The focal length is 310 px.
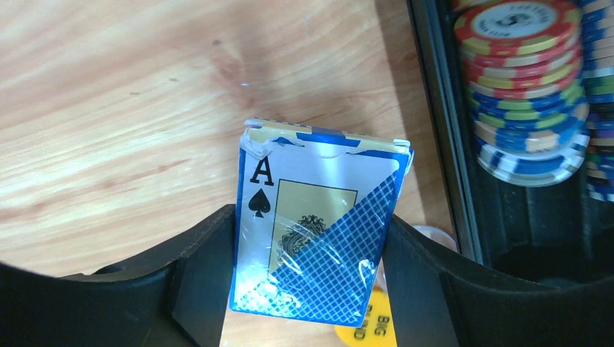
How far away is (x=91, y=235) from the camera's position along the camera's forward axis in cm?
20.1

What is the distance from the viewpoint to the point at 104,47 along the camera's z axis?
16.1cm

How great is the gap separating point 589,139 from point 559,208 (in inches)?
1.44

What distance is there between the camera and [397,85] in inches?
6.04

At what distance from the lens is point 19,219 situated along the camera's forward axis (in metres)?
0.203

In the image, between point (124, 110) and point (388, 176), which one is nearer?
point (388, 176)

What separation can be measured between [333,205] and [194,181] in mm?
97

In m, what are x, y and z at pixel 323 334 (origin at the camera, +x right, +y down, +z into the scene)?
(0.007, 0.106, 0.208)

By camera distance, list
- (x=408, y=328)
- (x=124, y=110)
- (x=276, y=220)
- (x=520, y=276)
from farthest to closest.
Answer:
(x=124, y=110)
(x=520, y=276)
(x=276, y=220)
(x=408, y=328)

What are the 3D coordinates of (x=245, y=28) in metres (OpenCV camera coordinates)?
(-0.033, -0.072, 0.152)

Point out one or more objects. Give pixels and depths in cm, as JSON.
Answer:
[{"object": "chip rows", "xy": [531, 87], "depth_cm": 10.8}, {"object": "card deck", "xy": [318, 230], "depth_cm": 12.8}]

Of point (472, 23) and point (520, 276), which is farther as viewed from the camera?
point (520, 276)

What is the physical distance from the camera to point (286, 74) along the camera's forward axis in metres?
0.157

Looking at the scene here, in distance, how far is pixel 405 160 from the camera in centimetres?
11.8

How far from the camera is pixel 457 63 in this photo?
0.395 feet

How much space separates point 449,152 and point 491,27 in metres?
0.049

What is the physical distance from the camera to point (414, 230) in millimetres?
112

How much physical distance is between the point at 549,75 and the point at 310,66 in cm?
9.8
